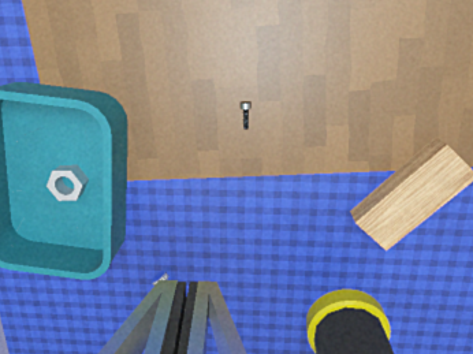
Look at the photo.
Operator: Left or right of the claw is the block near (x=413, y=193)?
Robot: right
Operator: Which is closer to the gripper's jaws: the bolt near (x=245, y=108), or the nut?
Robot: the bolt
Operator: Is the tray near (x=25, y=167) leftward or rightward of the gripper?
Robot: left
